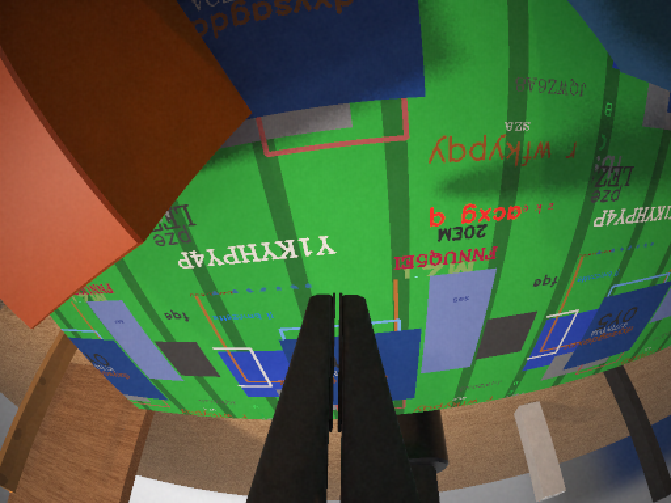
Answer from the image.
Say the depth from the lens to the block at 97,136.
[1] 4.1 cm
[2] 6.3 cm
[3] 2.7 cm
1

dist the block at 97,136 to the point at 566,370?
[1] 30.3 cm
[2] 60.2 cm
1

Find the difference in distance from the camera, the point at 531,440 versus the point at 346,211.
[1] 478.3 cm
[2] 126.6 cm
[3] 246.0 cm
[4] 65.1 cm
2

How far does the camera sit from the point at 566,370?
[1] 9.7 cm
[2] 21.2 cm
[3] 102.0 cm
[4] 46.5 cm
2

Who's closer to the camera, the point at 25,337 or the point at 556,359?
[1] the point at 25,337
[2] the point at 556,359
2

